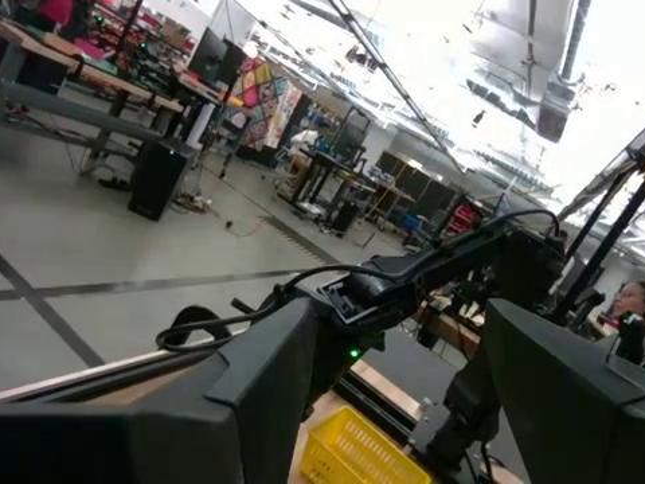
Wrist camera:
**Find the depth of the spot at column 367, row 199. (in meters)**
roughly 5.478 meters

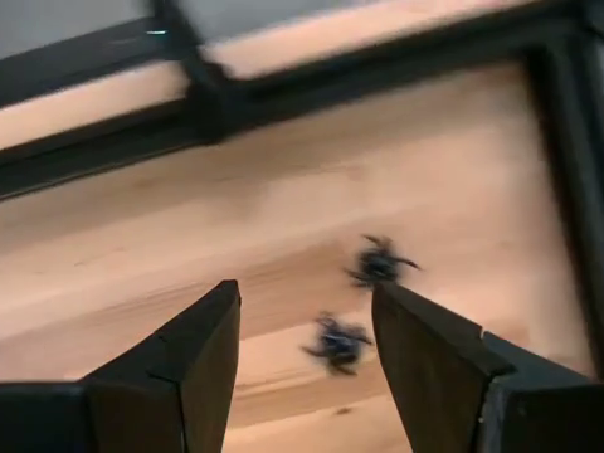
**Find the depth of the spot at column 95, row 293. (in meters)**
roughly 0.199 meters

